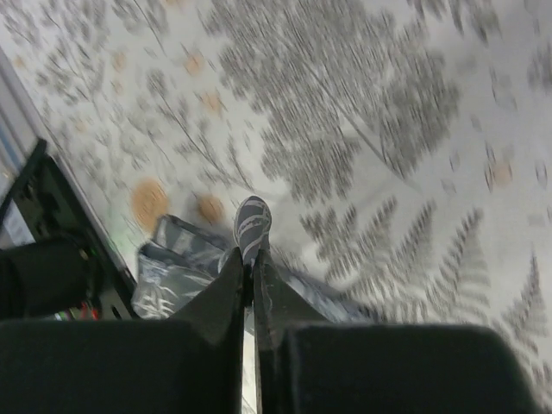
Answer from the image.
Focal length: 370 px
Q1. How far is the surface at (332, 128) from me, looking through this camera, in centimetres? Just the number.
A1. 19.9

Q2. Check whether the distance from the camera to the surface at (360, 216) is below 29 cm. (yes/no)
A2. yes

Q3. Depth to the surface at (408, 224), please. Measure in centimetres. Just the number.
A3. 18.9

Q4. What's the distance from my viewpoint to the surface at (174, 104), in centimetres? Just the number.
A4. 24.5

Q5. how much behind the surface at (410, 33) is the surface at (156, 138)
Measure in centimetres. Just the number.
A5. 8.1

